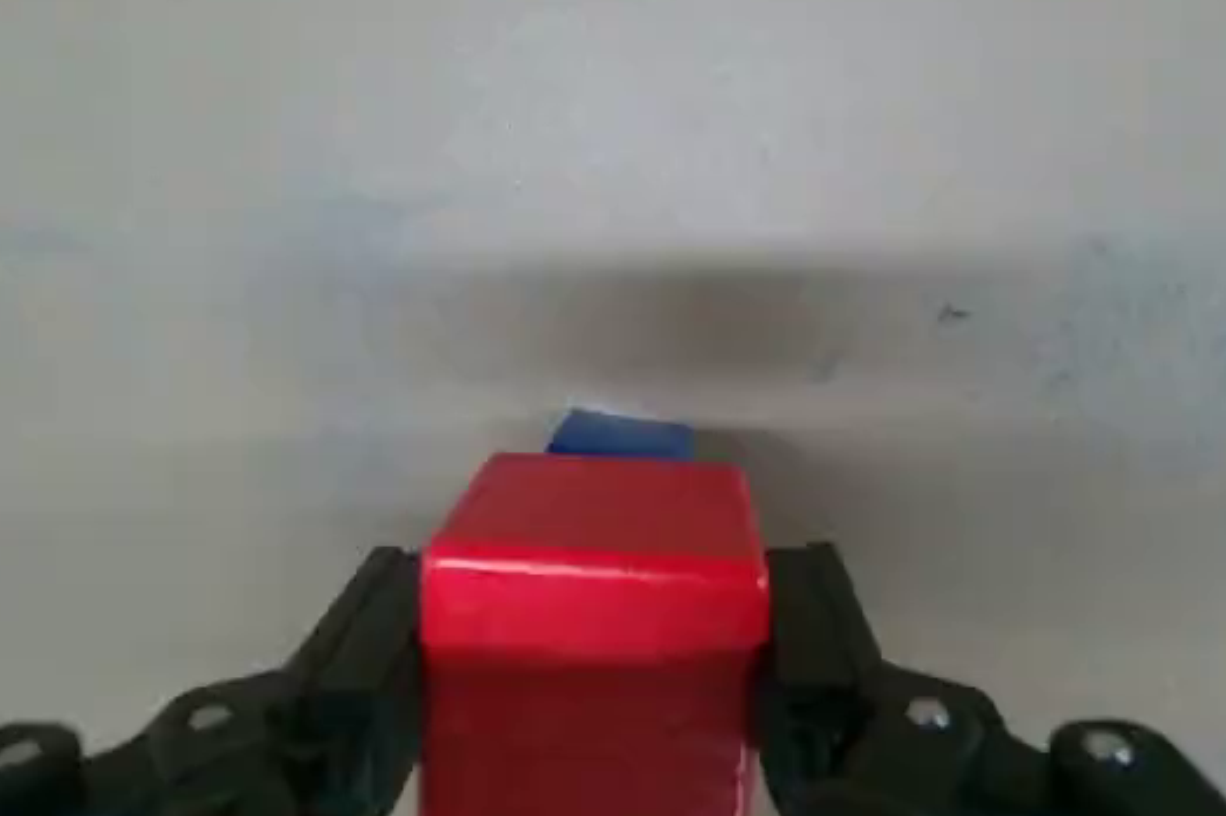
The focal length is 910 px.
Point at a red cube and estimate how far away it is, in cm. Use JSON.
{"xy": [596, 601], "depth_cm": 11.9}
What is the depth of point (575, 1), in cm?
22.1
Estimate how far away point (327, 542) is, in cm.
23.5
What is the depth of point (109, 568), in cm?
23.7
